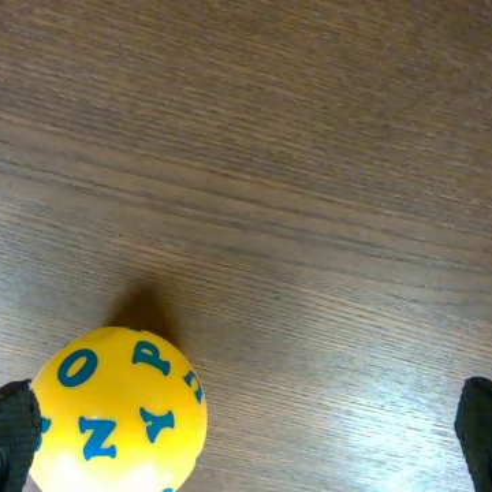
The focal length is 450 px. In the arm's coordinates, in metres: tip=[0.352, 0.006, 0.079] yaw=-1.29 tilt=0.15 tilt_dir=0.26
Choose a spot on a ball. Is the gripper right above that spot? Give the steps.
Ball: at (118, 384)
Going straight down, the gripper lands at: (249, 262)
Error right in the picture ≈ -0.041 m
Error up in the picture ≈ -0.024 m
Picture right, in the arm's axes = (cos(yaw), sin(yaw)) = (cos(-1.29), sin(-1.29)) = (0.277, -0.961)
Picture up, in the arm's axes = (-sin(yaw), cos(yaw)) = (0.961, 0.277)
Move = error right × picture right + error up × picture up = -0.041 × (0.277, -0.961) + (-0.024) × (0.961, 0.277) = (-0.034, 0.033) m
Goal = tip + move = (0.352, 0.006) + (-0.034, 0.033) = (0.318, 0.039) m
Length of the move = √((-0.034)² + 0.033²) = 0.047 m
Lined up (within 0.02 m)? 0.047 ≥ 0.02, so no
